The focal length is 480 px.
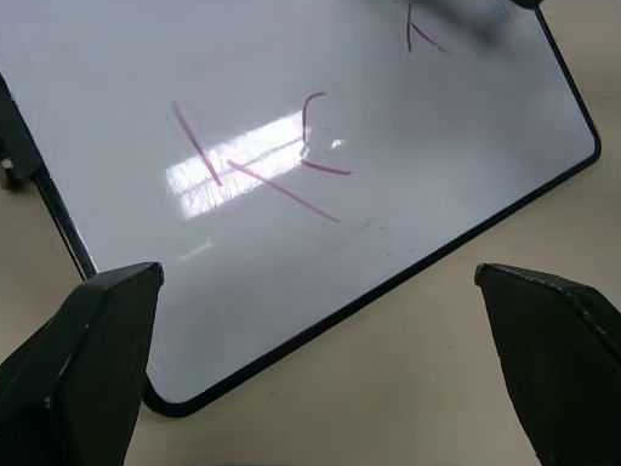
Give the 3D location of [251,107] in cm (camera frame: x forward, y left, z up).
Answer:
(19.5, 2.4, 5.1)

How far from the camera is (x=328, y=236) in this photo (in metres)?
0.201

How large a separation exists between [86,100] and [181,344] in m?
0.094

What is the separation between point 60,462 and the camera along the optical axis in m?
0.061

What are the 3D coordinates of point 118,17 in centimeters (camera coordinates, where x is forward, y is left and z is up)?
(17.7, 7.3, 8.2)

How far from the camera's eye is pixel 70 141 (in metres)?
0.163

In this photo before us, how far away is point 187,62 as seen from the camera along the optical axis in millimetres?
186

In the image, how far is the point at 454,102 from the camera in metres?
0.245

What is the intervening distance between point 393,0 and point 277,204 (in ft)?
0.411

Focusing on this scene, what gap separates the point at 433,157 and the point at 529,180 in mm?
63

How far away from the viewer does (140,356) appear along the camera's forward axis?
0.291 feet

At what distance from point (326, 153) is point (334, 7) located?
0.071 metres

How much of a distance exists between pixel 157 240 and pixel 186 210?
0.016 metres

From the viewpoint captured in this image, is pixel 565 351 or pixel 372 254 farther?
pixel 372 254

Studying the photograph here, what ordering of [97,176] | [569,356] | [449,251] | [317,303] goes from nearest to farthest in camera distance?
[569,356] < [97,176] < [317,303] < [449,251]

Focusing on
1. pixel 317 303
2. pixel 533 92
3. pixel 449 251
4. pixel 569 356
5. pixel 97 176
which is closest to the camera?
pixel 569 356

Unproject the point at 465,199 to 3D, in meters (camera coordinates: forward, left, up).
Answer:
(0.237, -0.075, 0.016)

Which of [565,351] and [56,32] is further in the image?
[56,32]

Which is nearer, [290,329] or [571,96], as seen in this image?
[290,329]

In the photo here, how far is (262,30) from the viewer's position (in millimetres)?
203

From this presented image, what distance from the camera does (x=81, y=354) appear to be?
2.48 inches

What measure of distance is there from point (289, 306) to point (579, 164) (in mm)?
197

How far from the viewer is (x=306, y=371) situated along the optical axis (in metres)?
0.184
